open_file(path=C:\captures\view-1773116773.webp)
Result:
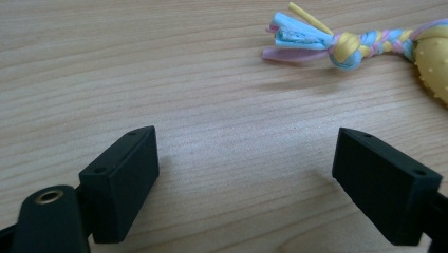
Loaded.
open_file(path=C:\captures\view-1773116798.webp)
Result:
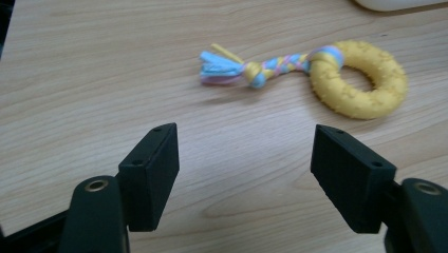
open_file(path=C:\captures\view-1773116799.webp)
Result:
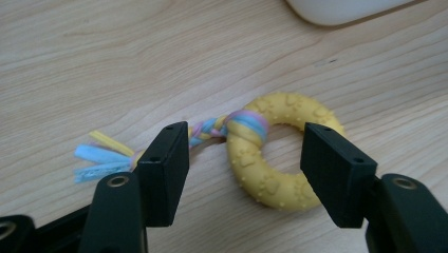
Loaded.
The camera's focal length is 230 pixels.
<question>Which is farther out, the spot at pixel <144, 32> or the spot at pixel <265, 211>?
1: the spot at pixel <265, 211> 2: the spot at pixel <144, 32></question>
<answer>2</answer>
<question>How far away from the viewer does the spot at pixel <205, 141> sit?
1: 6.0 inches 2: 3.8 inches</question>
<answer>1</answer>
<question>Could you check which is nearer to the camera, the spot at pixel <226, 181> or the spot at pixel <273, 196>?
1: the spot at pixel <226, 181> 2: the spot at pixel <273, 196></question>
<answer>2</answer>
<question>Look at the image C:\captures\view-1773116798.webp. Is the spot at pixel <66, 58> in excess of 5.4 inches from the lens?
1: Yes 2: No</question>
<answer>1</answer>
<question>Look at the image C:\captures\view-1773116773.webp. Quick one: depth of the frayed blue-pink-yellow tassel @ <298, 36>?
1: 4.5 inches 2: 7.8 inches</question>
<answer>1</answer>
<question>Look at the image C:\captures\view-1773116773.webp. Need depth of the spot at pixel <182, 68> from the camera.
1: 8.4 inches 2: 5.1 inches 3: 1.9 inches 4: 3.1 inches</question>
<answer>2</answer>
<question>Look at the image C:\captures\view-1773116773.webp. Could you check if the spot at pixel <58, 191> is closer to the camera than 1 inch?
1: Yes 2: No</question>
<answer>2</answer>
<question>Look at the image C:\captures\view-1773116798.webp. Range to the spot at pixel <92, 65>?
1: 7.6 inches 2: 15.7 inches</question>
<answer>1</answer>
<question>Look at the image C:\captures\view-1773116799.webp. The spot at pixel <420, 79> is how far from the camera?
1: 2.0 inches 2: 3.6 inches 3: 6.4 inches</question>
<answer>3</answer>
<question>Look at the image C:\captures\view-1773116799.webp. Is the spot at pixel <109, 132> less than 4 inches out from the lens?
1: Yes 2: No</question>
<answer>2</answer>
